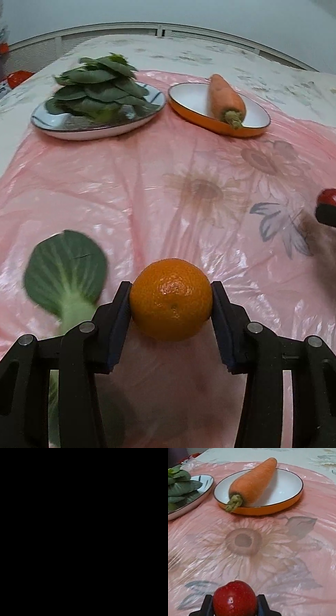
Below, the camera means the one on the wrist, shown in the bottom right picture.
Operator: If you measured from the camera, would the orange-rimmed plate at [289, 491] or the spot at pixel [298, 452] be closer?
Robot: The orange-rimmed plate at [289, 491].
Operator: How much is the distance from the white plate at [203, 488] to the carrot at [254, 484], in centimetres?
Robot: 13.2 cm.
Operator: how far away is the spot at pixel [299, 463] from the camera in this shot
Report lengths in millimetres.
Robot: 385 mm.
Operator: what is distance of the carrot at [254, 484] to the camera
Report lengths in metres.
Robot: 0.244 m.
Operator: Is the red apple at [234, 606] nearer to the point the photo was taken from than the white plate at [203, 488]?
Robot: Yes.
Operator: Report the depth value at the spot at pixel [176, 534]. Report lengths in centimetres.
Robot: 23.2 cm.
